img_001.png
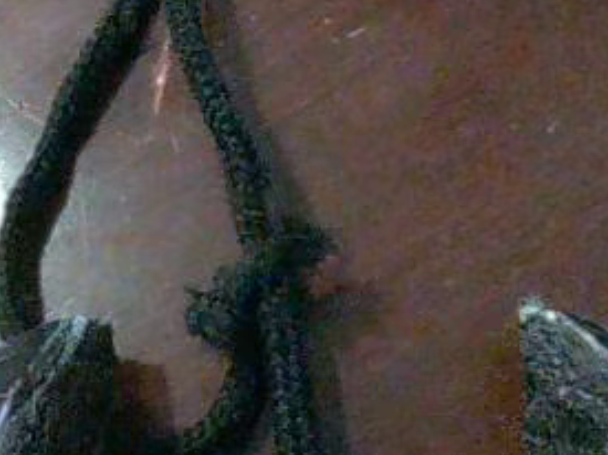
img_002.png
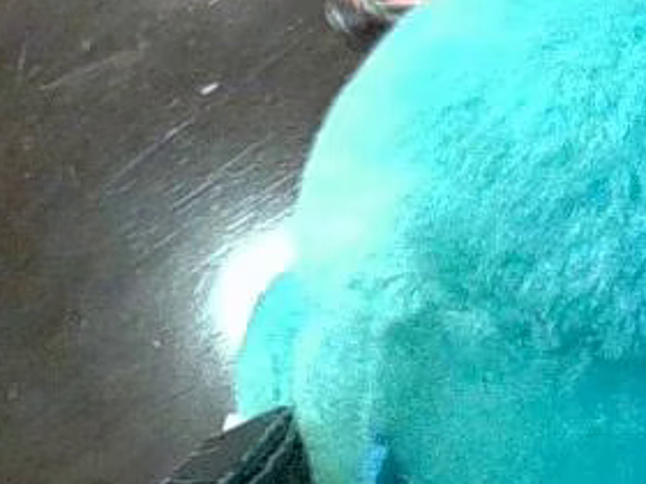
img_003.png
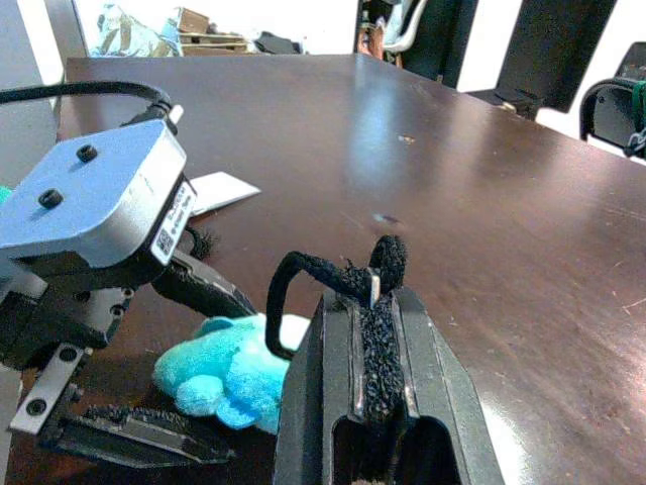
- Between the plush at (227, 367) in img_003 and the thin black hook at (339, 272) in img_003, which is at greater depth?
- The plush
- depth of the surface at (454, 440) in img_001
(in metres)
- Roughly 0.114 m
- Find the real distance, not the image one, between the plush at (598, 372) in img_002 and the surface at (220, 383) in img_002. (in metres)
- Roughly 0.074 m
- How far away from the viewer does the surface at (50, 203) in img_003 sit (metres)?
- Roughly 0.114 m
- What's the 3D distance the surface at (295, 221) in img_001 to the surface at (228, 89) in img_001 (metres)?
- Roughly 0.025 m
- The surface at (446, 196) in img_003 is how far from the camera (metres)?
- Roughly 0.420 m
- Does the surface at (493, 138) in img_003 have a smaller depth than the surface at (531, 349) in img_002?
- No
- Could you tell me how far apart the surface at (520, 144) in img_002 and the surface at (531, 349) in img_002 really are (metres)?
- Roughly 0.018 m
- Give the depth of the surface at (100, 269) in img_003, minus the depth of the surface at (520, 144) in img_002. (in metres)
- 0.034 m
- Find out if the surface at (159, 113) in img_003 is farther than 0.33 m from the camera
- No
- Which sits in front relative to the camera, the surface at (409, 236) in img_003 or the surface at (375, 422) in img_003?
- The surface at (375, 422) in img_003
